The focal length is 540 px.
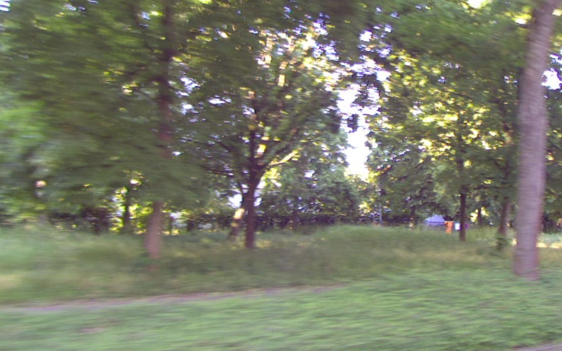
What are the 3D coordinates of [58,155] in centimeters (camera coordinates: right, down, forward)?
(-349, -28, 878)

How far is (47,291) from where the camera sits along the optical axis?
30.6ft

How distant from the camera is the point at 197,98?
42.6ft

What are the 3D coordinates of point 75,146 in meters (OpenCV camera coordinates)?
(-3.27, -0.42, 8.87)

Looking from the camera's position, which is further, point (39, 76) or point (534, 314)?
point (39, 76)

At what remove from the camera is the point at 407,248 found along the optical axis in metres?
16.7

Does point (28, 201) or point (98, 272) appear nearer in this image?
point (98, 272)

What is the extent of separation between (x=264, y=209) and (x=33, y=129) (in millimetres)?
24737

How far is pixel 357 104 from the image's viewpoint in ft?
75.6

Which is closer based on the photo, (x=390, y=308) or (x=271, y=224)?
(x=390, y=308)

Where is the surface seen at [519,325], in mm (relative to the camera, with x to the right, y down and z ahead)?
(3003, 1810, 6460)

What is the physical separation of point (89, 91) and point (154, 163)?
69.1 inches

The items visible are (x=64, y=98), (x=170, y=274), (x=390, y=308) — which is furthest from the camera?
(x=170, y=274)

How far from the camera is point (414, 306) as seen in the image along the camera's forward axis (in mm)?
6799

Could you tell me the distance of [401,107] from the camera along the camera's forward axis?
18.4 meters

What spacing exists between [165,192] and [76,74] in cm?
247

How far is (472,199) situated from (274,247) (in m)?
16.7

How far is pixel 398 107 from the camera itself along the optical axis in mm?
18544

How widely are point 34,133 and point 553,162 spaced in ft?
50.1

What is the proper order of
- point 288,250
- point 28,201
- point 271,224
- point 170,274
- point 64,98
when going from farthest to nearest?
point 271,224 > point 288,250 > point 28,201 > point 170,274 > point 64,98

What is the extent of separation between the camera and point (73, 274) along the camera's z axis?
404 inches

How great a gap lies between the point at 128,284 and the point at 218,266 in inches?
126

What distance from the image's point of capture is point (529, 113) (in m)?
8.75
